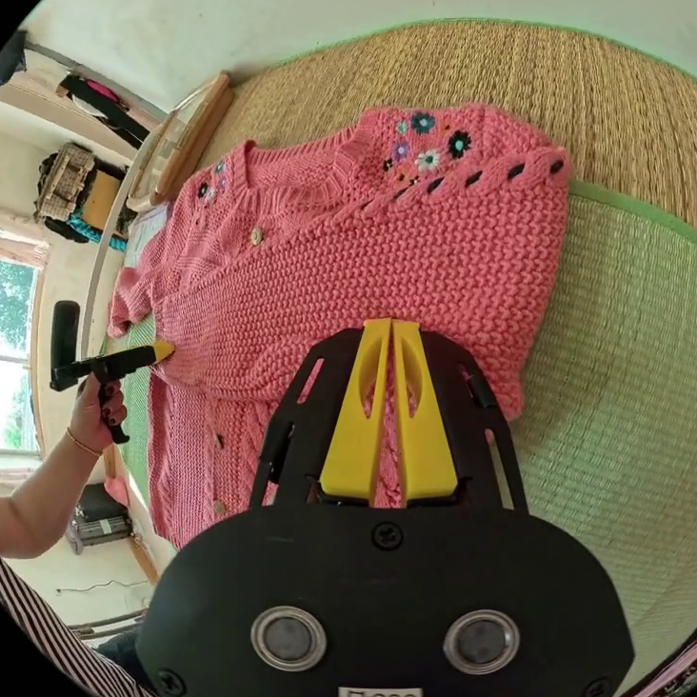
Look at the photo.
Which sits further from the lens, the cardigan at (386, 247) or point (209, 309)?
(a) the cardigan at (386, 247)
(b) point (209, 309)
(b) point (209, 309)
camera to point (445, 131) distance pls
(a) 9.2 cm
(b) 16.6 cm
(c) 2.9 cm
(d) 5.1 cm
(b) 16.6 cm
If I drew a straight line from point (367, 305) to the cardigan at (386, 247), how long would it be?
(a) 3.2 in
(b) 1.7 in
(b) 1.7 in
